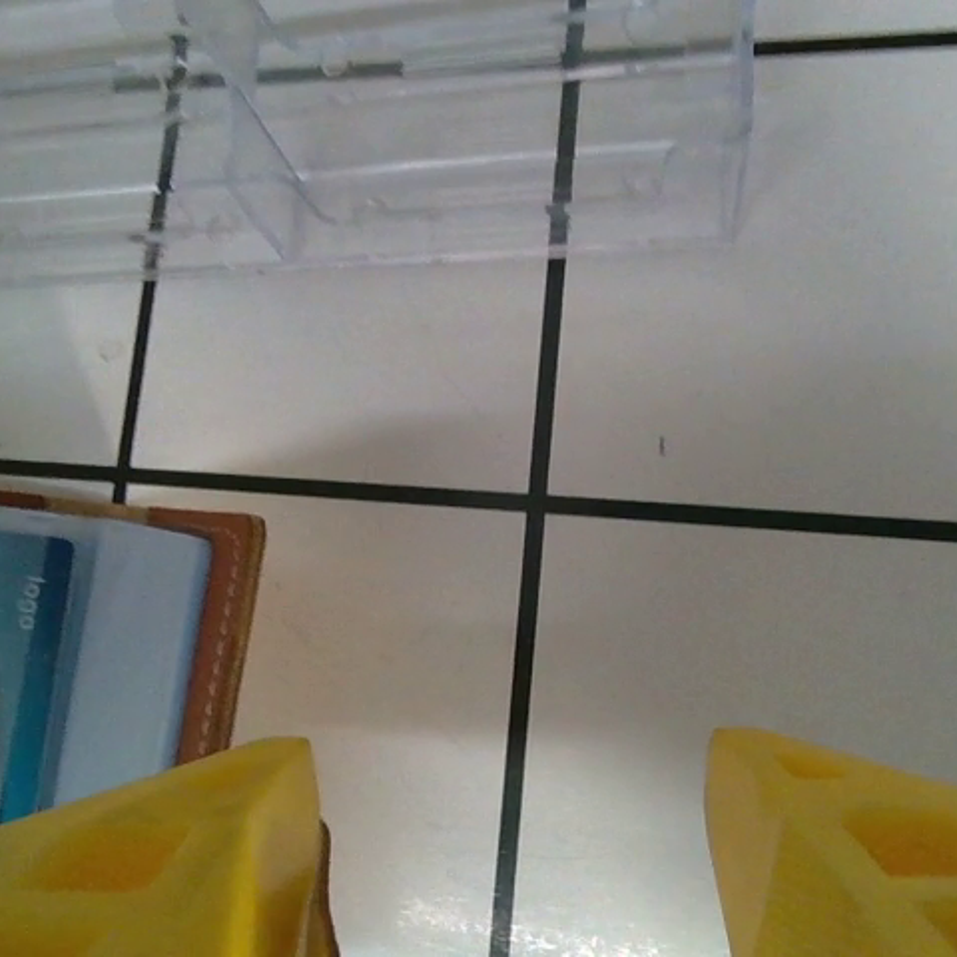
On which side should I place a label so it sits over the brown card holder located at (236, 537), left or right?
left
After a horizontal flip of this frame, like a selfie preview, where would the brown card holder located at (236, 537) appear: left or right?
right
